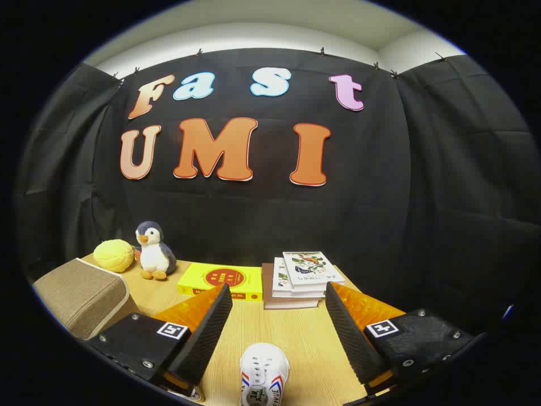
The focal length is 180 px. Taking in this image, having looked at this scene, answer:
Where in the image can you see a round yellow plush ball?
[114,255]

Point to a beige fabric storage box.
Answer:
(83, 296)

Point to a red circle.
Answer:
(221,280)

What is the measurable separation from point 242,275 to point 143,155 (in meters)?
0.816

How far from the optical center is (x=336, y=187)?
30.82 inches

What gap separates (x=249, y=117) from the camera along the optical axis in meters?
0.742

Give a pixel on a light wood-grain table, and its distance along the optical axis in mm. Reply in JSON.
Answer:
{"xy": [300, 338], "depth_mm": 307}

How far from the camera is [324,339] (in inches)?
11.60

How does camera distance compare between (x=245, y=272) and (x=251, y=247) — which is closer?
(x=245, y=272)

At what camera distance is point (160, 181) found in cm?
78.0

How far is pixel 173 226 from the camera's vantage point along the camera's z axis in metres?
0.807

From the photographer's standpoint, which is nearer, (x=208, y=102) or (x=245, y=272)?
(x=245, y=272)

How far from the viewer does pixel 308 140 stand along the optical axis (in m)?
0.758

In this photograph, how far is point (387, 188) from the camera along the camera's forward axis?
75.8 cm

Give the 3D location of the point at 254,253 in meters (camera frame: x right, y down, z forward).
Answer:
(-0.075, 0.265, 0.818)

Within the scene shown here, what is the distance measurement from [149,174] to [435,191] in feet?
4.472

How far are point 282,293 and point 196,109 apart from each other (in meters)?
0.937

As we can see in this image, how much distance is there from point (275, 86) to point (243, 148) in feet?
1.300

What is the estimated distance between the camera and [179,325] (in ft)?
0.216

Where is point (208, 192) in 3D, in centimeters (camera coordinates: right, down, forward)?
(-27.5, -5.7, 78.4)
